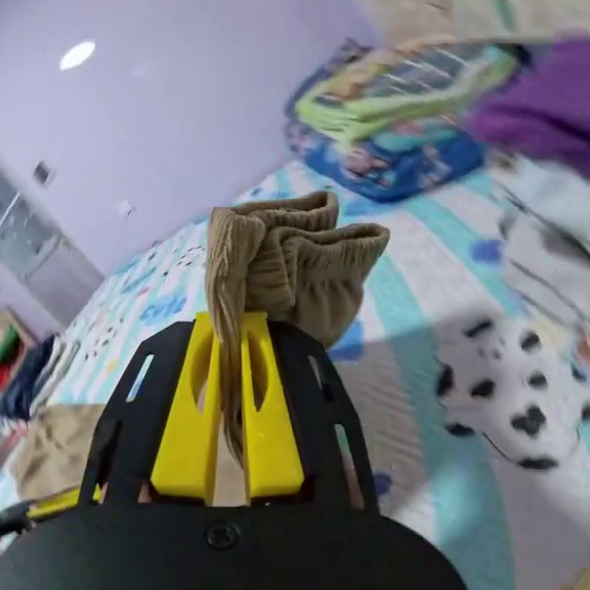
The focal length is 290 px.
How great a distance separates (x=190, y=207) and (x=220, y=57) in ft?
2.680

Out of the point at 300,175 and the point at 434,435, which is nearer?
the point at 434,435

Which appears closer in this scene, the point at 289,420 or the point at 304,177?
the point at 289,420

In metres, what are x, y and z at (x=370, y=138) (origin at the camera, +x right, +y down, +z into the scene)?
(0.165, -0.315, 0.546)

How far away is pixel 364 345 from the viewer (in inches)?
15.18

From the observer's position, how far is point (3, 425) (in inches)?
22.61

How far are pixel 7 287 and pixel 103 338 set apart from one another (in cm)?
209.7

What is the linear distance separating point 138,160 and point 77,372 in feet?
3.845

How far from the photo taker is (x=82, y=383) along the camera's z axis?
690 millimetres

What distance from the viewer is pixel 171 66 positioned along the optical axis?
107.3cm

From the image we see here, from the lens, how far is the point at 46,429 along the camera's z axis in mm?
489

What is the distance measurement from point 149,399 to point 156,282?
43.44 inches

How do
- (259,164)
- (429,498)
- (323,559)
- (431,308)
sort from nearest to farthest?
(323,559) → (429,498) → (431,308) → (259,164)

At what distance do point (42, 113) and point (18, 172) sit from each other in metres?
0.479

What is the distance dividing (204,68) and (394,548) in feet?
5.296

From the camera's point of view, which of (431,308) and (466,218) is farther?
(466,218)

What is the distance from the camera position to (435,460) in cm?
23.4

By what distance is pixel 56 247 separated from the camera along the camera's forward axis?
158.1 cm

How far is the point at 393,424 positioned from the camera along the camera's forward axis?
0.283 metres

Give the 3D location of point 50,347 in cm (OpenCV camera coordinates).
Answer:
(-94.3, 19.9, 84.0)

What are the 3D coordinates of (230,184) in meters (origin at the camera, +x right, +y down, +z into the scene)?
(-0.322, -0.592, 1.456)

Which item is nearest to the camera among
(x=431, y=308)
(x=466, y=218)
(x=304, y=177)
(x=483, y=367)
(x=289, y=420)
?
(x=289, y=420)

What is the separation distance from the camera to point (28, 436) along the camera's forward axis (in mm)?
474
